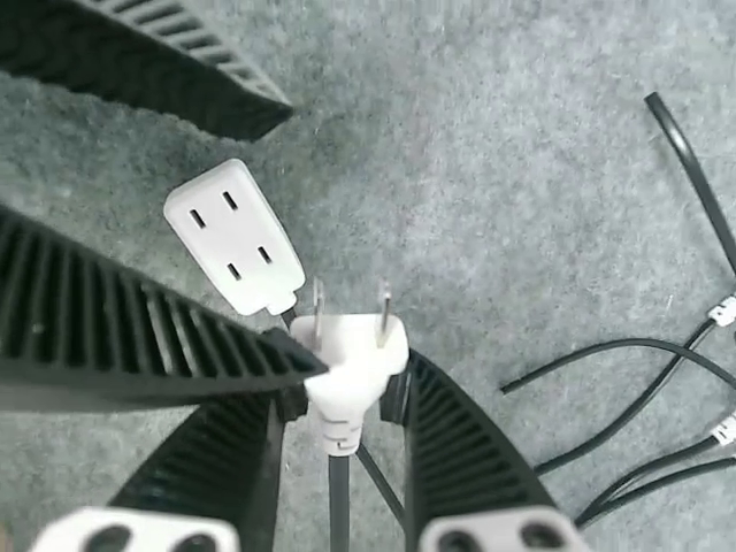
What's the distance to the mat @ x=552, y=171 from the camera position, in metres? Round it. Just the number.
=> 0.22
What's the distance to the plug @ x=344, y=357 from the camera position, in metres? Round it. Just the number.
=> 0.11
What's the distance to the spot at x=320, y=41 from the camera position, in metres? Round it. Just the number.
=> 0.18
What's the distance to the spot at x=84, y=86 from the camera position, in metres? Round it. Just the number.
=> 0.09
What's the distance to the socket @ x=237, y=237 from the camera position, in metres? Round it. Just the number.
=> 0.18
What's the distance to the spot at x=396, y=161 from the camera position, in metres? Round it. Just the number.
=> 0.20
